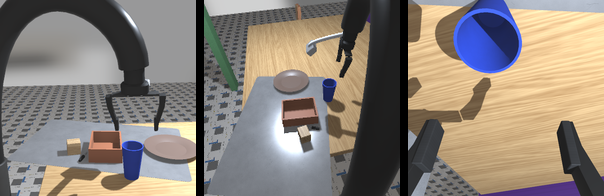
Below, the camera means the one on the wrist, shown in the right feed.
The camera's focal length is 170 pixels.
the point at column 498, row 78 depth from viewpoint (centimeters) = 32.1
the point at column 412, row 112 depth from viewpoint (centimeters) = 37.8
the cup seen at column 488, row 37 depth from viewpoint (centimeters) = 23.0
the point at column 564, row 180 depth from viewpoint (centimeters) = 67.4
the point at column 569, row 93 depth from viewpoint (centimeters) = 35.1
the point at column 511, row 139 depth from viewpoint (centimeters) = 46.1
